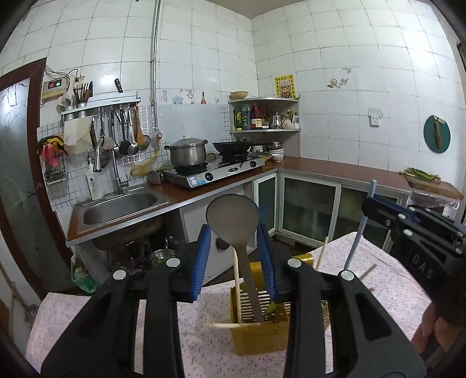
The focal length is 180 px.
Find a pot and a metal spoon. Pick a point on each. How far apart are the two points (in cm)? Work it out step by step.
Pot: pixel (186, 151), depth ≈ 107.5 cm
Metal spoon: pixel (236, 227), depth ≈ 11.4 cm
Gap across the image ≈ 37.1 cm
Depth gap = 107.5 - 11.4 = 96.1 cm
Straight-line distance = √(gap across the image² + depth gap²) = √(37.1² + 96.1²) = 103.0 cm
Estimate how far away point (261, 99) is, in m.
1.593
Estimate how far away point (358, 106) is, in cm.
125.0
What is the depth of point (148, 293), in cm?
5.2
